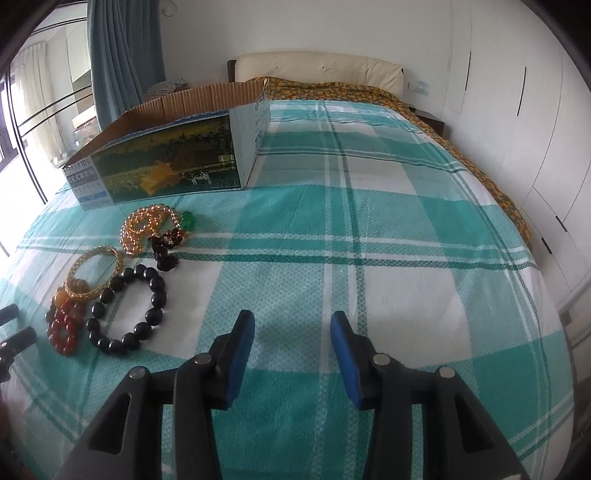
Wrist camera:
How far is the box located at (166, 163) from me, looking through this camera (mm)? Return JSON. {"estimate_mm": 193}
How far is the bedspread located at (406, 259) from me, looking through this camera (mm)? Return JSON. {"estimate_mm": 158}
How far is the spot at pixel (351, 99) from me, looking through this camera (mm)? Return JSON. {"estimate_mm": 1570}
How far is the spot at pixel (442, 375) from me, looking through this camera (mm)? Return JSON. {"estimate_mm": 58}
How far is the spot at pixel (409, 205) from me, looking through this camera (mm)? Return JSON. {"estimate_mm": 202}
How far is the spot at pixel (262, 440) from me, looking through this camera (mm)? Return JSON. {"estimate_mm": 85}
